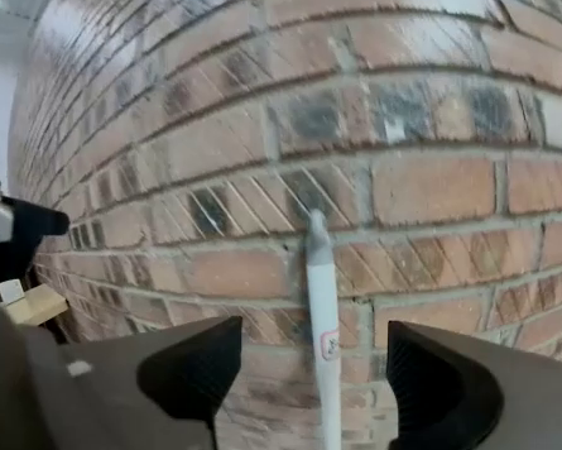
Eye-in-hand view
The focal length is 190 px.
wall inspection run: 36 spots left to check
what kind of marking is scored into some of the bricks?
diagonal grooves

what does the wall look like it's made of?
brick and mortar

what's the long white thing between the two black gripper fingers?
a white pole or stick

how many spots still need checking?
There are 36 spots left to check.

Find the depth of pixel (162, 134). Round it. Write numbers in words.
eighteen centimetres

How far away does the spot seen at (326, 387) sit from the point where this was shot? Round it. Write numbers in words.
eleven centimetres

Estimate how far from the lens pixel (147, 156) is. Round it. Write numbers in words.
nineteen centimetres

